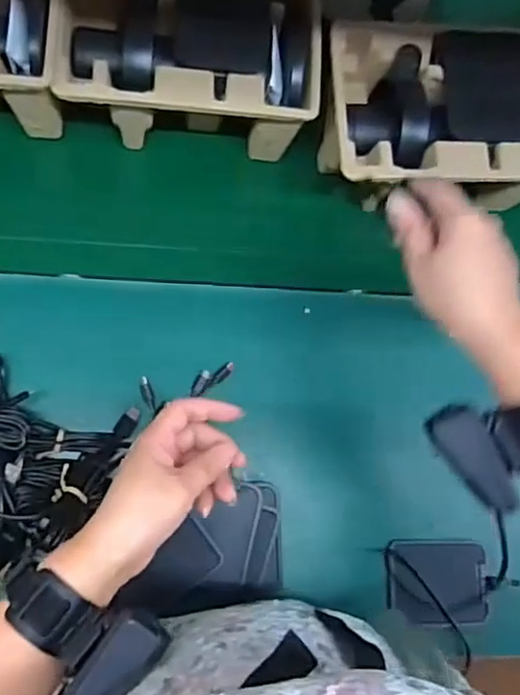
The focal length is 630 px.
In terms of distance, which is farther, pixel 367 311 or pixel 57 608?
pixel 367 311

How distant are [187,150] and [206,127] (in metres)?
0.05

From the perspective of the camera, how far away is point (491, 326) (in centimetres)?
38.1

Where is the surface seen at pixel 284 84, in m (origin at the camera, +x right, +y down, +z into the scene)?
(0.021, -0.236, 0.586)

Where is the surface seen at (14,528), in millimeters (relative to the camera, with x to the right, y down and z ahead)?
(-202, 149, 504)

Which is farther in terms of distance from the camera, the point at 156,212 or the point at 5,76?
the point at 156,212

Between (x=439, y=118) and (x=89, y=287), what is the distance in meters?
0.36

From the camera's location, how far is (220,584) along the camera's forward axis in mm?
549

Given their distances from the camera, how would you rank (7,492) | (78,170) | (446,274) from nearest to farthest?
(446,274), (7,492), (78,170)

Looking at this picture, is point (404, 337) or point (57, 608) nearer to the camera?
point (57, 608)

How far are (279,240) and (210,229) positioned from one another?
0.285ft

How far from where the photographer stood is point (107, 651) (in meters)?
0.34

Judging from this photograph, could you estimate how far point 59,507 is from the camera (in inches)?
20.82

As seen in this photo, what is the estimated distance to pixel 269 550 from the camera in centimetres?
56.5

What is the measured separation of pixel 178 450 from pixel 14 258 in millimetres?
475

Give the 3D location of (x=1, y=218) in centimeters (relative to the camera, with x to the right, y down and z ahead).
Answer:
(-30.9, -15.3, 75.0)

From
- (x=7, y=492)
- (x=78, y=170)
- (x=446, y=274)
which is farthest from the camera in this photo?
(x=78, y=170)

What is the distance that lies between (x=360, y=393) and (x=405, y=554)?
160mm

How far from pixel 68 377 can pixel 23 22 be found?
12.23 inches

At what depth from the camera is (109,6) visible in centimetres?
56.9

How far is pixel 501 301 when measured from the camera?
0.39 metres

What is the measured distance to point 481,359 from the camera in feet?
1.25

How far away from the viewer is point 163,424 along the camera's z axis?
41.3cm
